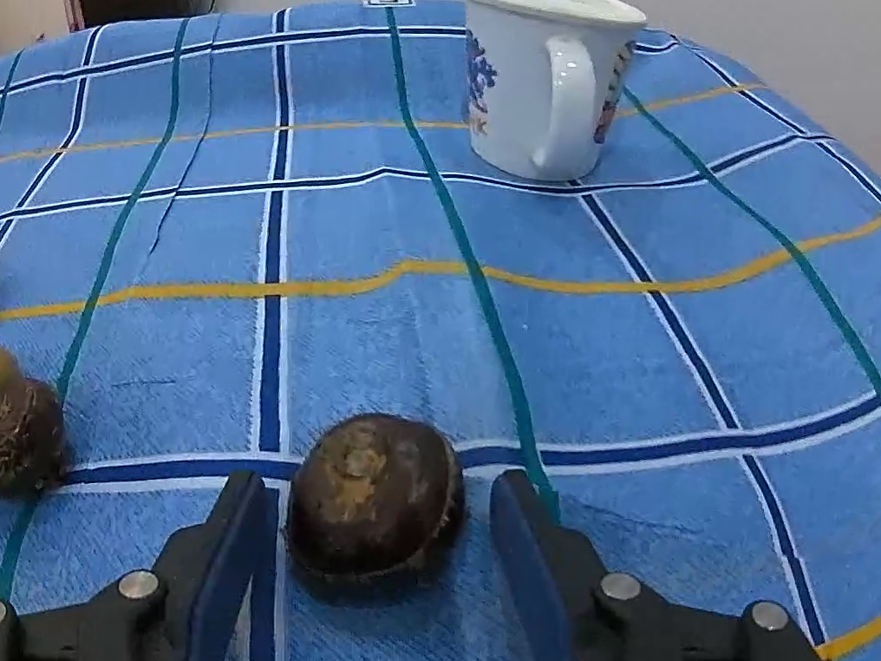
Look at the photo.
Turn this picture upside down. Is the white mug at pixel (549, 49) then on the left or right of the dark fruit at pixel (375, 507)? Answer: left
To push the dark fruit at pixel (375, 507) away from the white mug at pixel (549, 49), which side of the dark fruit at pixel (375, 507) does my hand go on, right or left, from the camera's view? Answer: right
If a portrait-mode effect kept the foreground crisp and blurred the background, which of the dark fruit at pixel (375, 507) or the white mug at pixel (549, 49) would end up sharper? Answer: the dark fruit
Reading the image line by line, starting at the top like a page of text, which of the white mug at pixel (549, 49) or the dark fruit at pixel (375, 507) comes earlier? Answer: the white mug
